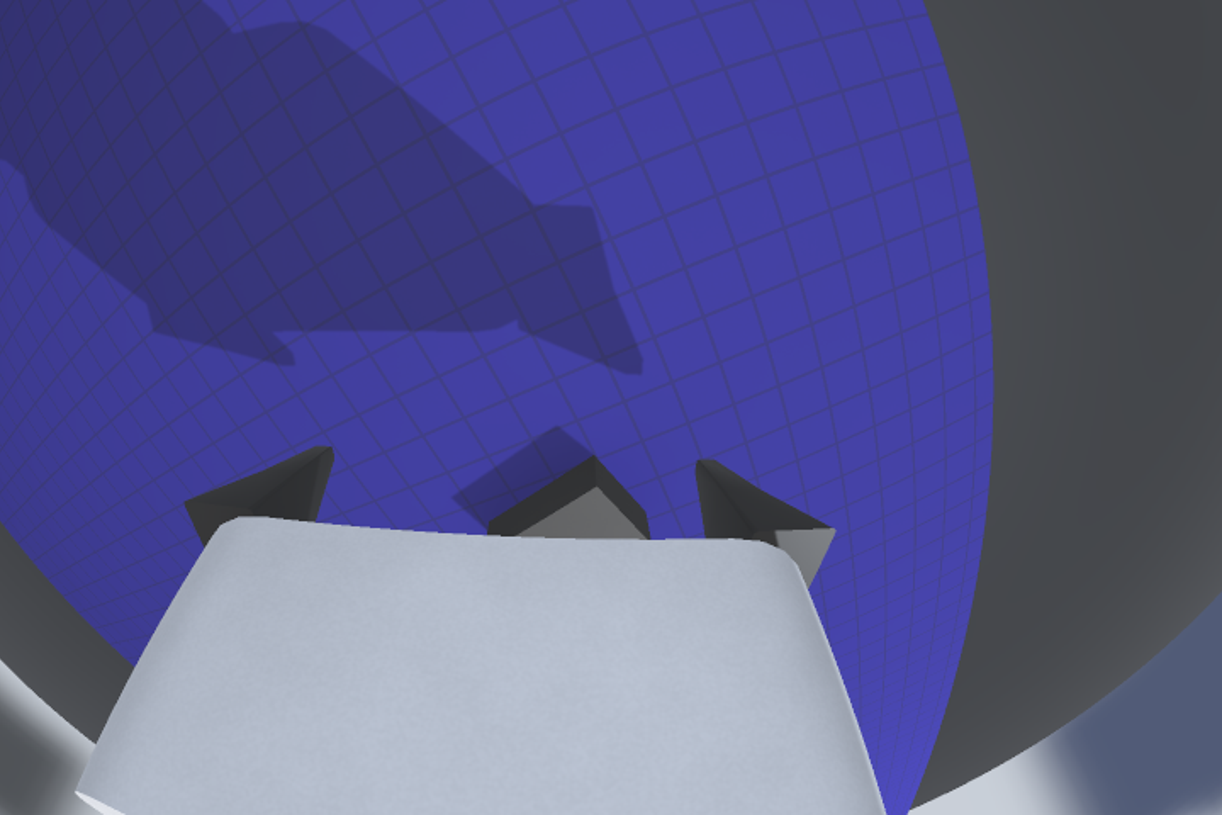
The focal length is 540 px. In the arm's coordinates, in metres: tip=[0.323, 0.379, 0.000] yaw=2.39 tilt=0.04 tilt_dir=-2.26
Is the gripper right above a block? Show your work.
Block: pixel (576, 508)
Where the gripper would land: (517, 413)
Gap right in the image ≈ 0.018 m
Gap up in the image ≈ -0.023 m
Image right, in the arm's axes = (cos(yaw), sin(yaw)) = (cos(2.39), sin(2.39)) = (-0.731, 0.683)
Image up, in the arm's axes = (-sin(yaw), cos(yaw)) = (-0.683, -0.731)
Move = gap right · image right + gap up · image up = 0.018 · (-0.731, 0.683) + (-0.023) · (-0.683, -0.731) = (0.003, 0.029) m
Goal = tip + move = (0.323, 0.379) + (0.003, 0.029) = (0.326, 0.408) m
Distance to move = √(0.003² + 0.029²) = 0.029 m
Lined up (within 0.02 m)? 0.029 ≥ 0.02, so no
